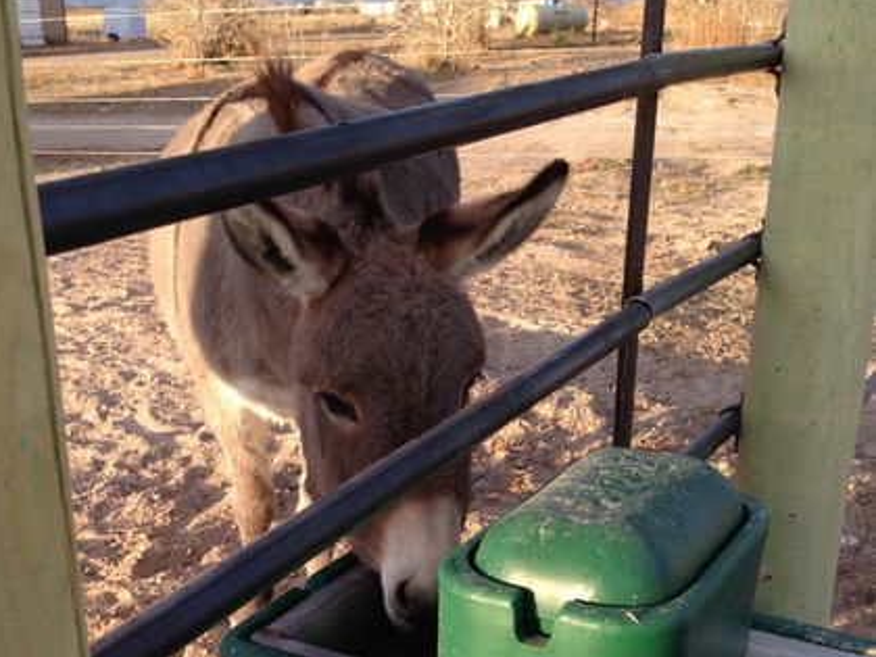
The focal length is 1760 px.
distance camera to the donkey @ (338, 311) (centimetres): 223
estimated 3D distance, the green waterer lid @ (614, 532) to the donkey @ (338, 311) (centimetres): 76
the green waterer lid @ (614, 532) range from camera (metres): 1.58
